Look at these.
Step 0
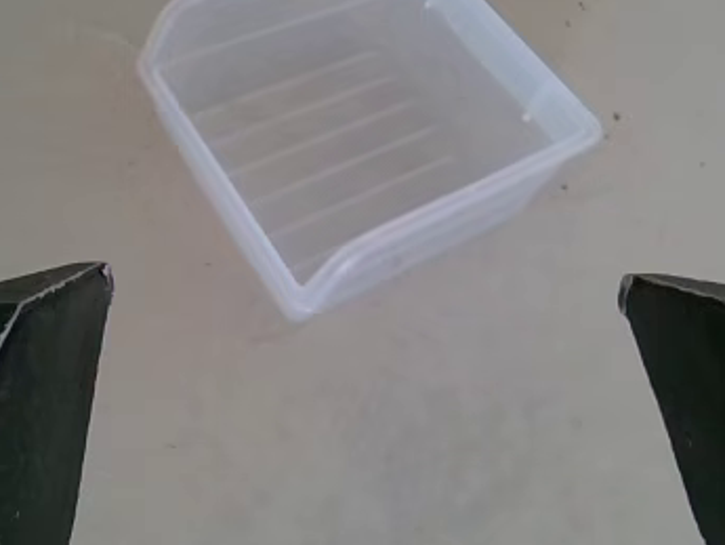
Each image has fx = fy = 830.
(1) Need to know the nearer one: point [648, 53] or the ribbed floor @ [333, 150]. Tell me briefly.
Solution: I'd say the ribbed floor @ [333, 150].
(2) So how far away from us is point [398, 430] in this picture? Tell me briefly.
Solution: I'd say 281mm.
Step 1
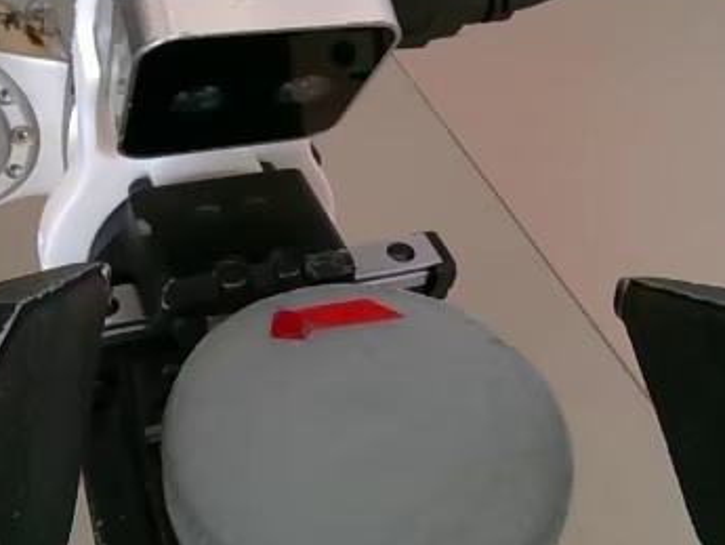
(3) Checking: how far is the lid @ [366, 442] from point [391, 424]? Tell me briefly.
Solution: Around 4mm, point to point.
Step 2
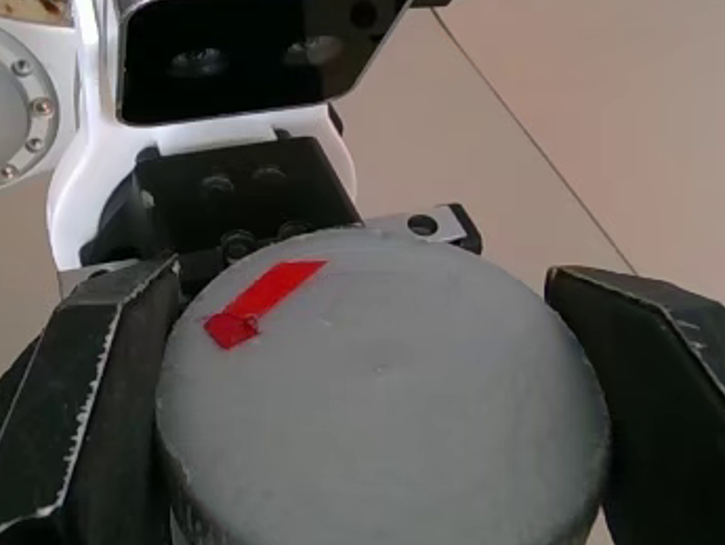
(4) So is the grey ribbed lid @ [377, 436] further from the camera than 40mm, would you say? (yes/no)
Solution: yes
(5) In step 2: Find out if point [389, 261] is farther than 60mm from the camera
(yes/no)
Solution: yes
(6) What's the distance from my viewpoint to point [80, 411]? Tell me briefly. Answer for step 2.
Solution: 65mm from the camera.
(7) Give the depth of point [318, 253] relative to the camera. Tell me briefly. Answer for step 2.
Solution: Close to 103mm.
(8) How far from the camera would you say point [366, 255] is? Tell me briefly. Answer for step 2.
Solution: About 102mm.
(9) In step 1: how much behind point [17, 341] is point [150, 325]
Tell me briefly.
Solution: 60mm.
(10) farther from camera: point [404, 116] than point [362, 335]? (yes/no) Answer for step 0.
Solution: yes
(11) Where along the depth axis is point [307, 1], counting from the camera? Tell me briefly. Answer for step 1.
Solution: About 113mm.
